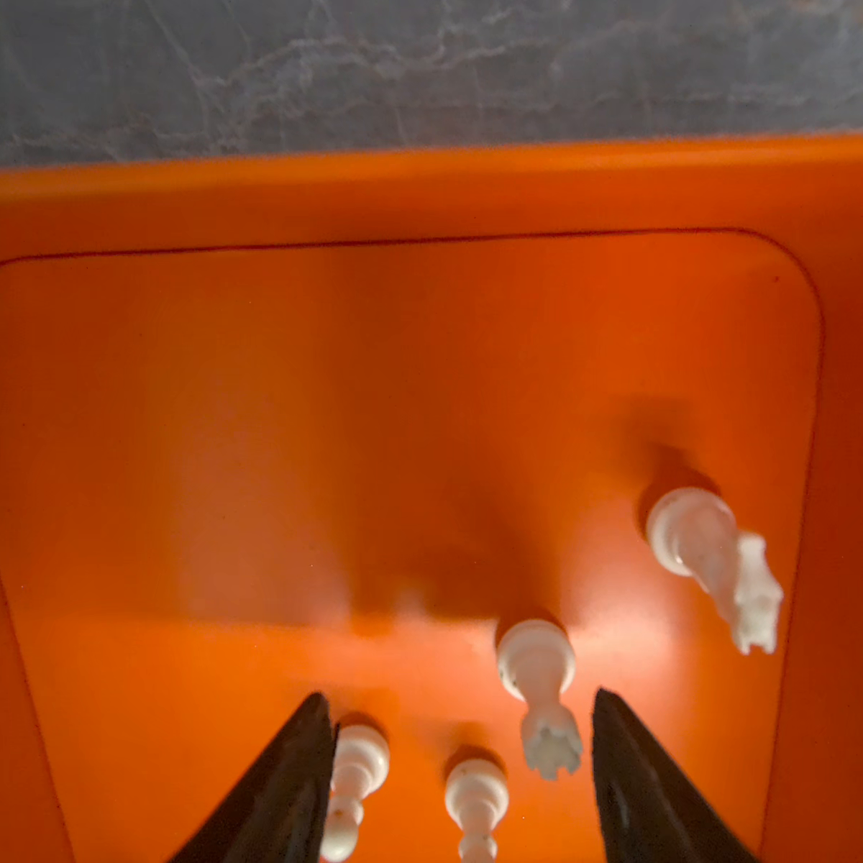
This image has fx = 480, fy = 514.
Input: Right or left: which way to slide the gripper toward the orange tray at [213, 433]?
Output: Left.
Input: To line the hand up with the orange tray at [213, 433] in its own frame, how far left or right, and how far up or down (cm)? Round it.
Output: Left: 5 cm and up: 4 cm.
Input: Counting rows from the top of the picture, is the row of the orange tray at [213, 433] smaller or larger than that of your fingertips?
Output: Smaller.
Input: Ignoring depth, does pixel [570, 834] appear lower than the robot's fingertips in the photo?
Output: Yes.
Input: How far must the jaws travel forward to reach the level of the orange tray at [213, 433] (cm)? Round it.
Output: 3 cm.
